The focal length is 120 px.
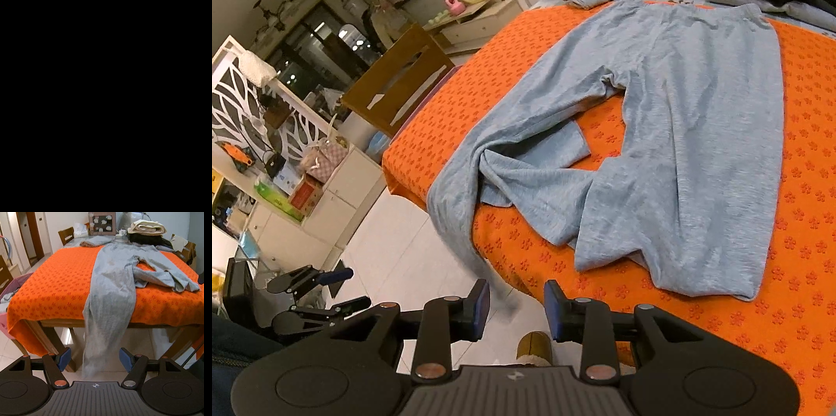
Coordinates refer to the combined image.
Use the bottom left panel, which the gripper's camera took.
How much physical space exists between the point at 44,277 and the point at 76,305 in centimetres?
20.7

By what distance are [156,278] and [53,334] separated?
46.5 centimetres

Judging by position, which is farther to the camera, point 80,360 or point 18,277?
point 80,360

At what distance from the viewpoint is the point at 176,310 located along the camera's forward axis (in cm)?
28.3

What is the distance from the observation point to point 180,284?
287mm

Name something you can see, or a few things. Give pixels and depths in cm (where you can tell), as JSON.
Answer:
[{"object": "orange cloth", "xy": [53, 282], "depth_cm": 34.9}, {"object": "wooden dining table", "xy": [59, 325]}]

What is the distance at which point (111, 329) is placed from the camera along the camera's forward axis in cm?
31.5

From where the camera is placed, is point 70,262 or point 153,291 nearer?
point 153,291

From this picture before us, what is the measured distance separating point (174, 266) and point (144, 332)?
0.80 meters

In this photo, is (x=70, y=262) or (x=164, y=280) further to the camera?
(x=70, y=262)

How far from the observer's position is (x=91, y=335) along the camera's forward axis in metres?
0.34

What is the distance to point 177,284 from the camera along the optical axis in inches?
11.47

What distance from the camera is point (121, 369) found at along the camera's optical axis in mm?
875

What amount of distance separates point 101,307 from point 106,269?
0.550 ft

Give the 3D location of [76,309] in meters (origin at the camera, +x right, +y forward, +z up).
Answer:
(-0.066, 0.302, 0.011)

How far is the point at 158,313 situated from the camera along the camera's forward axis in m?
0.29

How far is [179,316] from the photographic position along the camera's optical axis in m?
0.29

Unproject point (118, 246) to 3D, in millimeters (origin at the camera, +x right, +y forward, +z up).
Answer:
(103, 605, 399)
